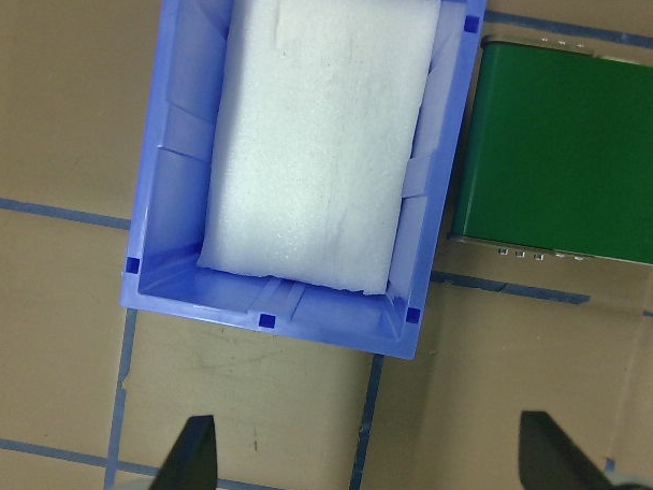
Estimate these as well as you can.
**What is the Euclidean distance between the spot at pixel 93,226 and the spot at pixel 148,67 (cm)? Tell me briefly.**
approx 15.6 cm

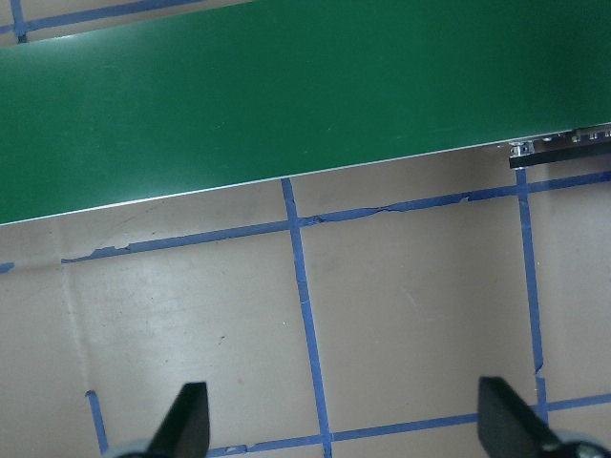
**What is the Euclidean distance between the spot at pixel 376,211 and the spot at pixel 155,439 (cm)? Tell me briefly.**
approx 37.2 cm

